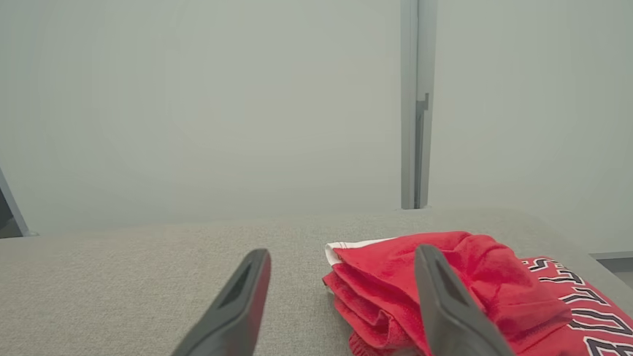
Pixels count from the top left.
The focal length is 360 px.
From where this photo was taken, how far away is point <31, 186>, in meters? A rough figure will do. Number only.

0.91

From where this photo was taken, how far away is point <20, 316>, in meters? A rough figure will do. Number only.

0.39

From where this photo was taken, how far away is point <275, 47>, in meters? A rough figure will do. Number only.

0.79

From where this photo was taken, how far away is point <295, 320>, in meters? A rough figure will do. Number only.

0.31

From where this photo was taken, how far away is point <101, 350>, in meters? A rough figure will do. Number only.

0.31

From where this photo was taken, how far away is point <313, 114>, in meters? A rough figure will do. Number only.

0.82

